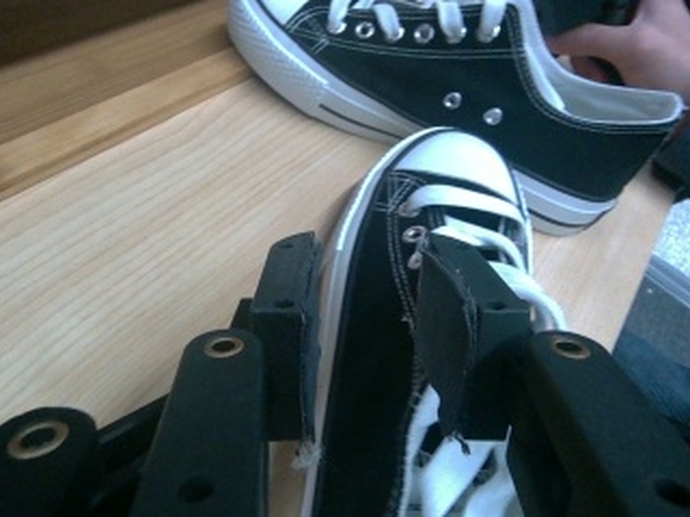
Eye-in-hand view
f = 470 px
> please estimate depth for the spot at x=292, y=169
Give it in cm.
25.3 cm or so.
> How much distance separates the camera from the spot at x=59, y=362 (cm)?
Close to 16.7 cm.
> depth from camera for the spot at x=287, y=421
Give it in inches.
The camera is 3.3 in from the spot at x=287, y=421.
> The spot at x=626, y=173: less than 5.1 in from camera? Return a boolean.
false
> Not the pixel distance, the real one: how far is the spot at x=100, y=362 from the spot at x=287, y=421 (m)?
Somewhere around 0.121 m.
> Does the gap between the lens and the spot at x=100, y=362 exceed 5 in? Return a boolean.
true
